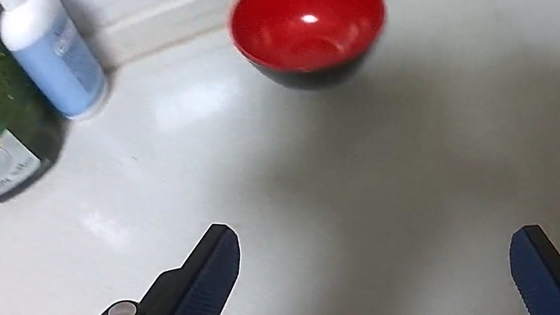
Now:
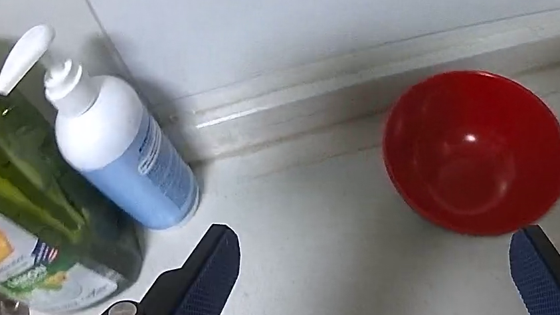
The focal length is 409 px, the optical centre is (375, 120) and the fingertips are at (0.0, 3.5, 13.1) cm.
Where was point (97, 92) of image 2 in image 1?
out of view
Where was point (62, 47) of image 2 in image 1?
out of view
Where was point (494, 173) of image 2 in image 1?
[332, 40]
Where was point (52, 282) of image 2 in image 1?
out of view
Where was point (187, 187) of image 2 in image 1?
[95, 75]
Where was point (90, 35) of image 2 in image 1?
out of view
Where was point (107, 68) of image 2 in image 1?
out of view
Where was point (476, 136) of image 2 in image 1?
[315, 16]
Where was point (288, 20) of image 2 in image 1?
out of view
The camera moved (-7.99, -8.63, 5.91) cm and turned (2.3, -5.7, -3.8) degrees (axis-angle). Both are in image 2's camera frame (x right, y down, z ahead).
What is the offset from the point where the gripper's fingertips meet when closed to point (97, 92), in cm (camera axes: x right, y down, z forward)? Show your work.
In image 1: out of view, so can't triangulate
Depth ~ 17.8 cm
Right of the camera ~ -14.6 cm
Down from the camera ~ -1.5 cm
From the fingertips = (right, down, depth) - fingertips = (-14.6, -1.5, 17.8) - (0.0, 3.5, 13.1) = (-14.6, -5.0, 4.7) cm
Would the fingertips close on that exact spot? no
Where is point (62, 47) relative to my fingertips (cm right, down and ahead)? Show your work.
In image 1: out of view, so can't triangulate
Depth ~ 19.5 cm
Right of the camera ~ -19.3 cm
Down from the camera ~ -4.5 cm
From the fingertips = (right, down, depth) - fingertips = (-19.3, -4.5, 19.5) - (0.0, 3.5, 13.1) = (-19.3, -8.0, 6.4) cm
Would the fingertips close on that exact spot? no
